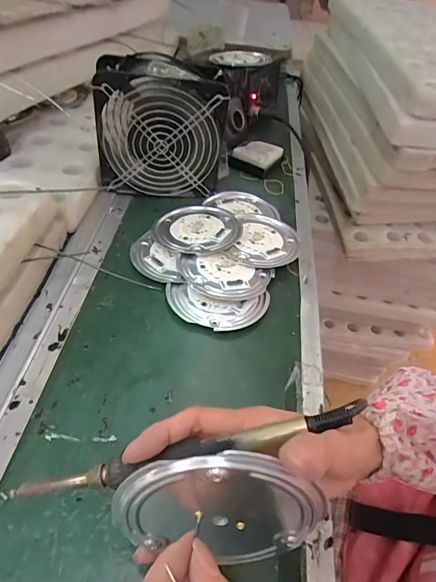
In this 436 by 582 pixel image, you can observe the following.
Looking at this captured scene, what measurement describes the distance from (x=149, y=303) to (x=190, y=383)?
9.9cm

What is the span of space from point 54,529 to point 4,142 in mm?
462

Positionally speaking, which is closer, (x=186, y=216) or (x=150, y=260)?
(x=150, y=260)

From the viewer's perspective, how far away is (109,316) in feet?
1.238

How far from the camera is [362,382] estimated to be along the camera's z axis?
124.1 centimetres

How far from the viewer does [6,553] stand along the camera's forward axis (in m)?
0.243

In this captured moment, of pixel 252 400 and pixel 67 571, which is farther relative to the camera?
pixel 252 400

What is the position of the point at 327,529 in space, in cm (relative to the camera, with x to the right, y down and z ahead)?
(7.6, 16.6, 26.5)

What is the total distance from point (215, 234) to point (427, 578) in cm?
37.2

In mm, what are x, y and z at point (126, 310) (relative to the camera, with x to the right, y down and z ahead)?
(-92, 20, 383)

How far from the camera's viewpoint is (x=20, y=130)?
544 millimetres

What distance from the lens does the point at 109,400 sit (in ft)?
1.050

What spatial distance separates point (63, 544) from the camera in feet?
0.818

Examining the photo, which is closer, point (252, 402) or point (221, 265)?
point (252, 402)

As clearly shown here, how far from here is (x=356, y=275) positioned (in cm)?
87.7

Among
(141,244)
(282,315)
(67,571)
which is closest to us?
(67,571)

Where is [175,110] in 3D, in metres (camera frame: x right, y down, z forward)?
(-0.049, -0.205, 0.431)

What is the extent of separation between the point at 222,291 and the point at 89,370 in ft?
0.493

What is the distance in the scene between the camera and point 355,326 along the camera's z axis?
1.030m

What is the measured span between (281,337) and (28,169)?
1.244 ft

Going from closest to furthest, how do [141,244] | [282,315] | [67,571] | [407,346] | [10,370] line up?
[67,571]
[10,370]
[282,315]
[141,244]
[407,346]

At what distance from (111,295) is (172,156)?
0.642 feet

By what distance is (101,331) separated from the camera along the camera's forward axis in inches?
14.33
